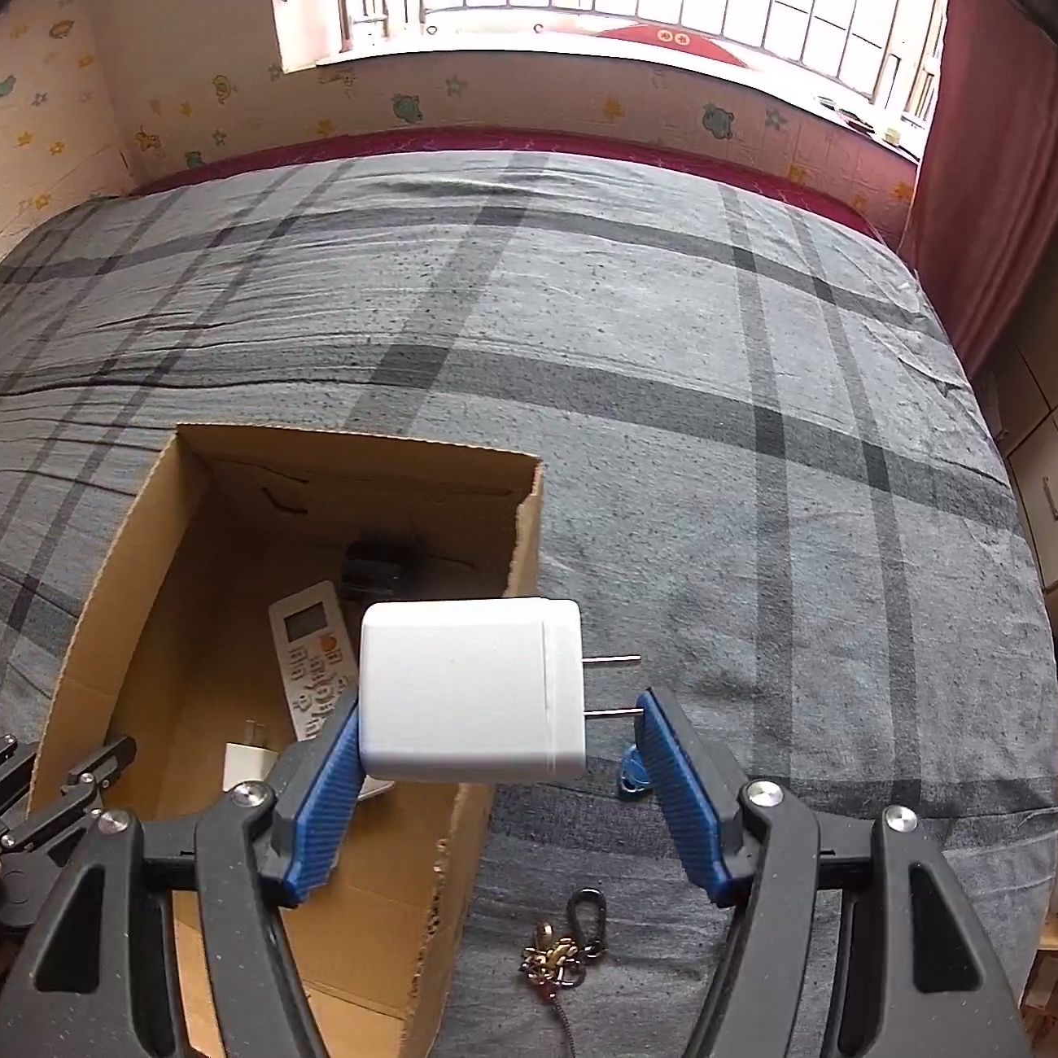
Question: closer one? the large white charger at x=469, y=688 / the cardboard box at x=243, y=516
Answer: large white charger

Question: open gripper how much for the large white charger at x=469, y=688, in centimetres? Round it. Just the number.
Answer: 5

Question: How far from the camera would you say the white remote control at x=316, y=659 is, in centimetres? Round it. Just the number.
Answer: 27

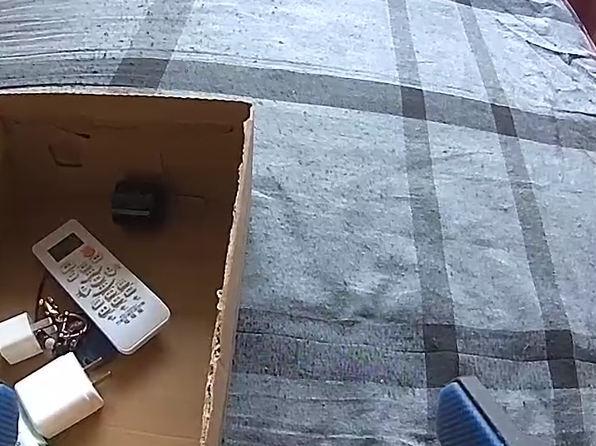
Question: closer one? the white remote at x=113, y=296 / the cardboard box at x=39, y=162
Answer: white remote

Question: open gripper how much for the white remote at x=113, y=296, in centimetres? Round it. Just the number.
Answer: 4

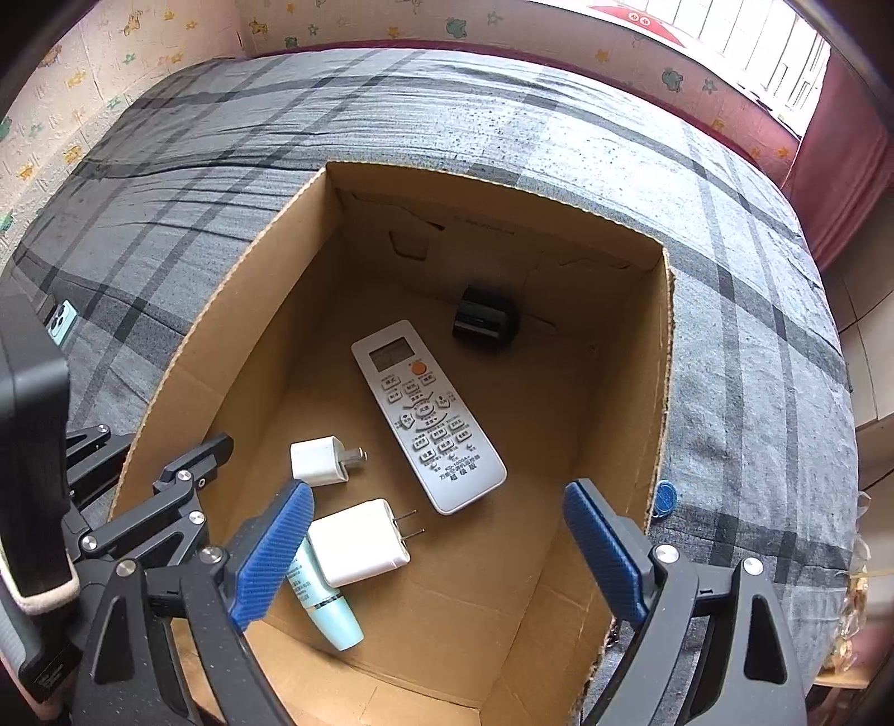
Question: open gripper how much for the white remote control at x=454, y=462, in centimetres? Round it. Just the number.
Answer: 5

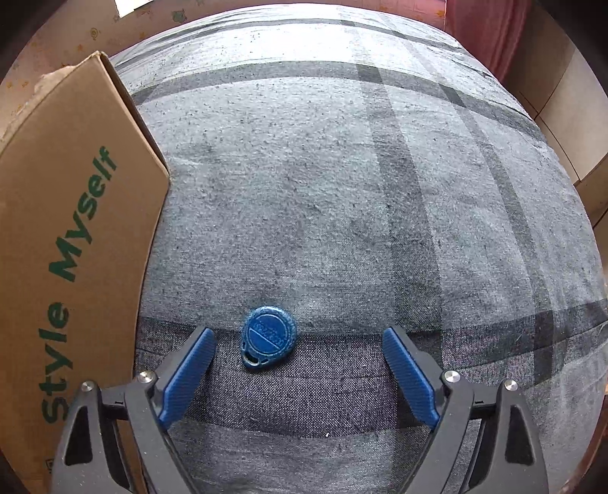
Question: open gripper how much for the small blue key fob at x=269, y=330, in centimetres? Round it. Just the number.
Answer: 3

